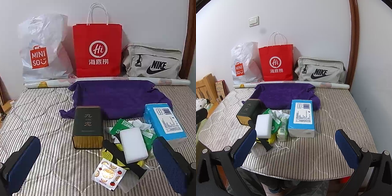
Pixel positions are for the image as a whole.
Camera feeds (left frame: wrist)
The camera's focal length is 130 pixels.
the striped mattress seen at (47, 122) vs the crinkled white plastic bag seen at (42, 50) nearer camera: striped mattress
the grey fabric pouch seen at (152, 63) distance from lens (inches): 24.7
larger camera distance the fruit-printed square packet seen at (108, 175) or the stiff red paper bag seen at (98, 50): stiff red paper bag
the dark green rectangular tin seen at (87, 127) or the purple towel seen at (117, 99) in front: dark green rectangular tin
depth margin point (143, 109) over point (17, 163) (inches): 14.9
